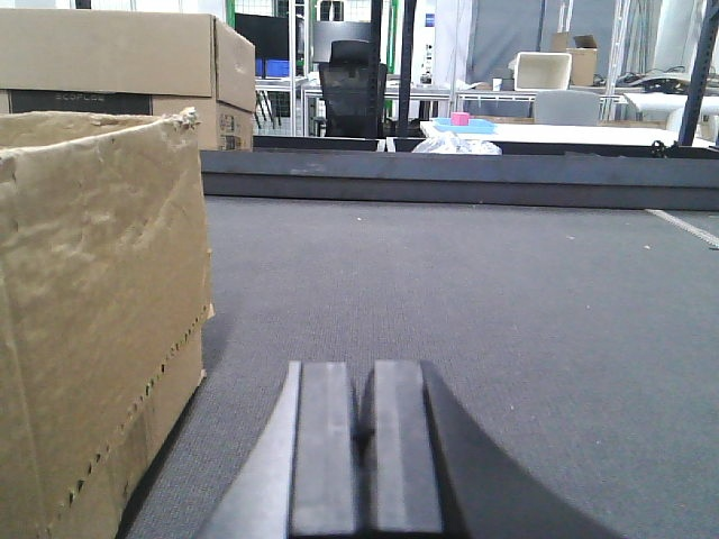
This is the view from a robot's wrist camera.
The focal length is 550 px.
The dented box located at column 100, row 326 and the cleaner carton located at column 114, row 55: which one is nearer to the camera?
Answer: the dented box
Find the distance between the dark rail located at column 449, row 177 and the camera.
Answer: approx. 1005 millimeters
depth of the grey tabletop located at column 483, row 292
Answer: approx. 601 millimeters
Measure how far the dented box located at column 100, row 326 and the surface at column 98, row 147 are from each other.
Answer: approx. 82 millimeters
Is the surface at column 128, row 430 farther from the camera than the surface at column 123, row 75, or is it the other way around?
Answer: the surface at column 123, row 75
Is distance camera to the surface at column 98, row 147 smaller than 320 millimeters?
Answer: yes
